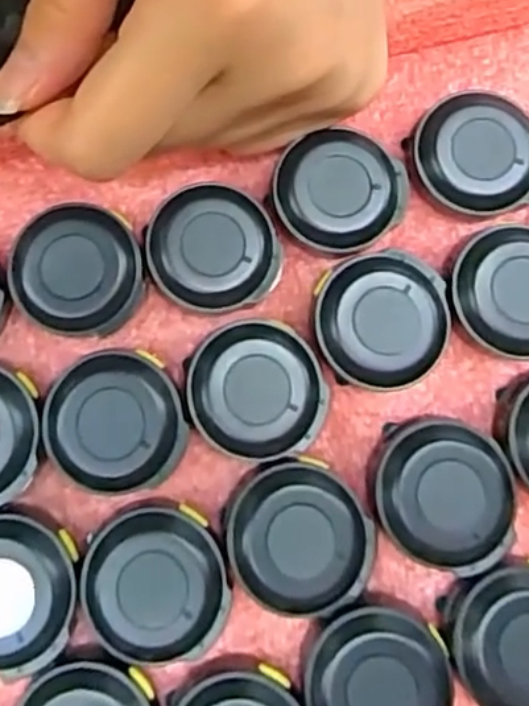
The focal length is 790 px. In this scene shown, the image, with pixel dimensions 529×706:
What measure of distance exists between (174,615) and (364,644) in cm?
3.8

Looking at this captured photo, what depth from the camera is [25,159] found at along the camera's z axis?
18.3 centimetres

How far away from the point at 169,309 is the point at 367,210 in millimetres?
51

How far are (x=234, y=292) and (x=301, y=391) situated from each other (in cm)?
2.5

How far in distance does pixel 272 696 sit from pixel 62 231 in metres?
0.103

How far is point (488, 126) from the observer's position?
0.589 ft

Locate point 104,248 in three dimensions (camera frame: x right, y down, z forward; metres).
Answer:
(-0.035, -0.023, 0.172)

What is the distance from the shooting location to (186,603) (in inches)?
6.89

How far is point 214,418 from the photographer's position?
0.577 ft

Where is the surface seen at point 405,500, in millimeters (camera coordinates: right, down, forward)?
(28, 28, 179)

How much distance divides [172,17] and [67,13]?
0.029 metres

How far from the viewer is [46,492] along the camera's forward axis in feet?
0.598

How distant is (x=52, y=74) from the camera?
0.148 m

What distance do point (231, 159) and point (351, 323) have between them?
49 mm

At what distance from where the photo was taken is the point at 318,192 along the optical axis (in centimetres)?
17.8

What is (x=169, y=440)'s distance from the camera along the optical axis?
175 mm

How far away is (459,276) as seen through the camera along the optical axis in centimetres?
18.2

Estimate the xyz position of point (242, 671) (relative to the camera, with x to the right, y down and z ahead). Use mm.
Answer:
(-6, 62, 182)
